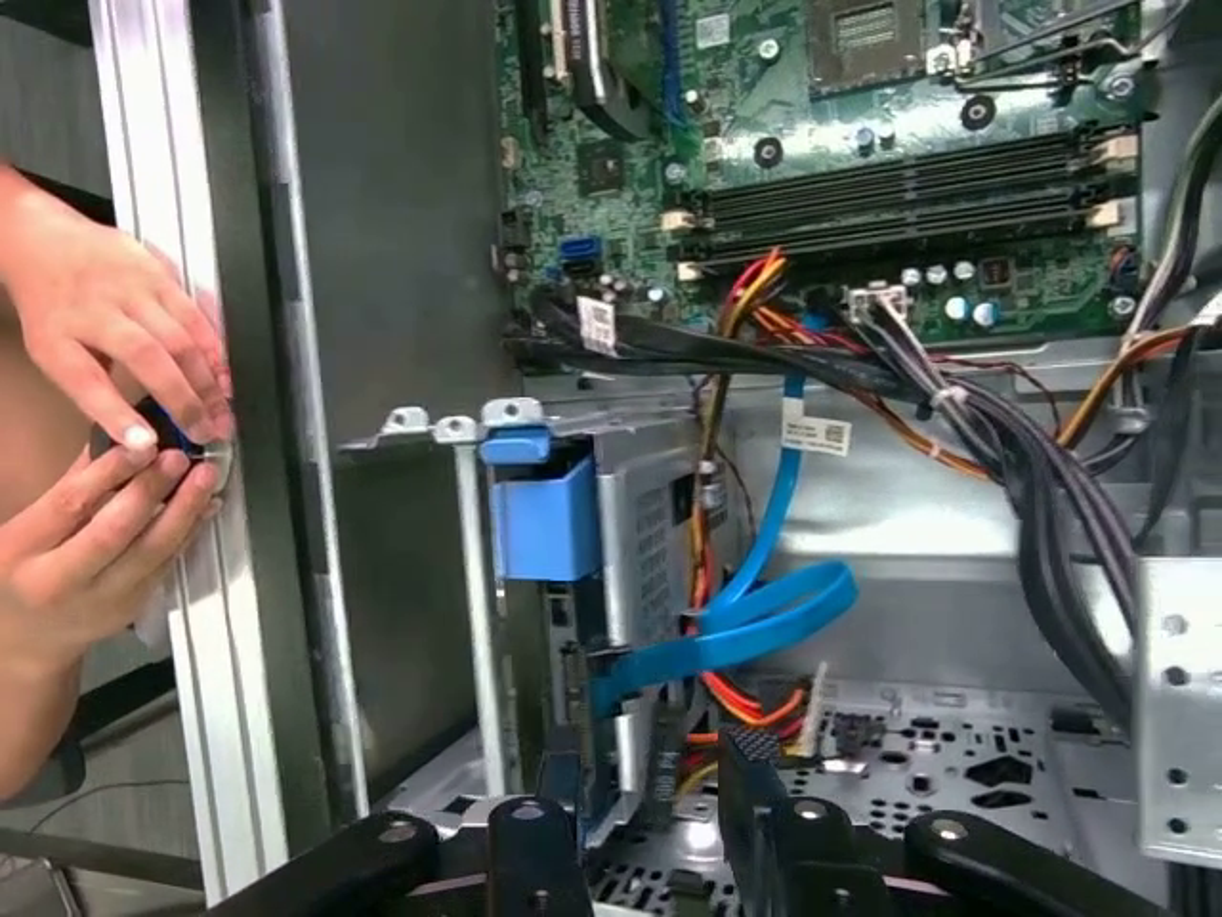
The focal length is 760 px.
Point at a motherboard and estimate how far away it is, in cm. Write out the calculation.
Position in the image: (867, 138)
Endpoints: (505, 172), (1138, 172)
Span in pixels = 1138 − 505 = 633 px
Actual span ≈ 24.2 cm
Depth = focal length × actual span / span in pixels = 760 × 24.2 / 633 = 29.1 cm
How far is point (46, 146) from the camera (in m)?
1.789
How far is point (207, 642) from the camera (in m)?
0.487
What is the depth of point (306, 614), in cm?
21.2
